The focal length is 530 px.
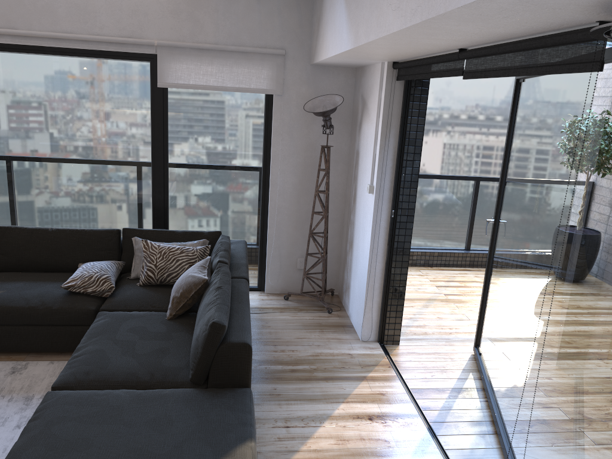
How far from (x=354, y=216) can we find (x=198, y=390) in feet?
7.30

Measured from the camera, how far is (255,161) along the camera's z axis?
15.4ft

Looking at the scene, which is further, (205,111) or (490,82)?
(490,82)

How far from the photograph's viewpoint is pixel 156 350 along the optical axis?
295cm

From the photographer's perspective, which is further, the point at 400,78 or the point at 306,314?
the point at 306,314

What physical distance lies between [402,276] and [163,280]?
1.77 meters

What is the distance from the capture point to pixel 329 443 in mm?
2845

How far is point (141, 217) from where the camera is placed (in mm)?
4697

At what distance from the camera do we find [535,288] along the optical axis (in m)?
2.67

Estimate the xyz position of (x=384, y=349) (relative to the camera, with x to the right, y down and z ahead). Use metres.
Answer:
(0.60, 0.85, 4.03)

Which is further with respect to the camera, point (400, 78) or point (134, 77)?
point (134, 77)

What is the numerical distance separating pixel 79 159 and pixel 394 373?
10.2 ft

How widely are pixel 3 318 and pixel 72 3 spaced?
2.44m

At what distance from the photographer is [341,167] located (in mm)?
4714

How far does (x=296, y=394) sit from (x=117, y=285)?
160 centimetres

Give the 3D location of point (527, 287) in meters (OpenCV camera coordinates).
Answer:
(1.17, 0.26, 2.81)

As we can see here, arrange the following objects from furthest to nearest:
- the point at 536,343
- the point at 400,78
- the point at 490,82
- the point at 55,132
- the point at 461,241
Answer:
the point at 490,82 → the point at 461,241 → the point at 55,132 → the point at 400,78 → the point at 536,343

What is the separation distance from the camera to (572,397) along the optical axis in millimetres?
2024

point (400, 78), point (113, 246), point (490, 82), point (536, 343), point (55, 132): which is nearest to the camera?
point (536, 343)

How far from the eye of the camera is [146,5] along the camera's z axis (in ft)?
13.7

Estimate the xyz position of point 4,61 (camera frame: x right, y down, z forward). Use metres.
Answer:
(-2.41, -1.41, 4.24)

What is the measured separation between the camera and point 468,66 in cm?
247

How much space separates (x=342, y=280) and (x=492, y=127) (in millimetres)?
37652
